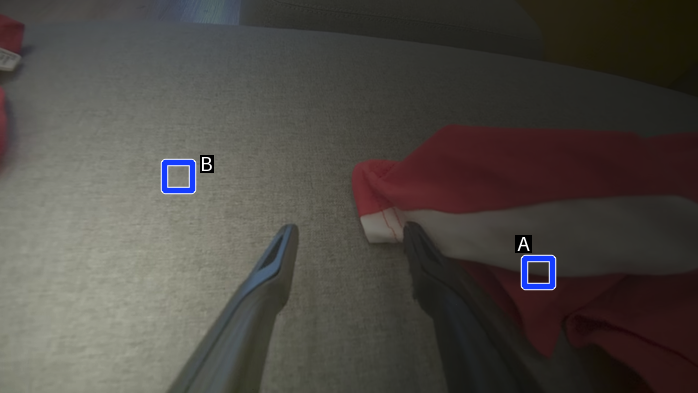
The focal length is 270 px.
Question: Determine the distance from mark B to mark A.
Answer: about 6.3 inches

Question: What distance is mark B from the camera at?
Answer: about 5.0 inches

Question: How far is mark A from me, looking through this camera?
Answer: about 3.9 inches

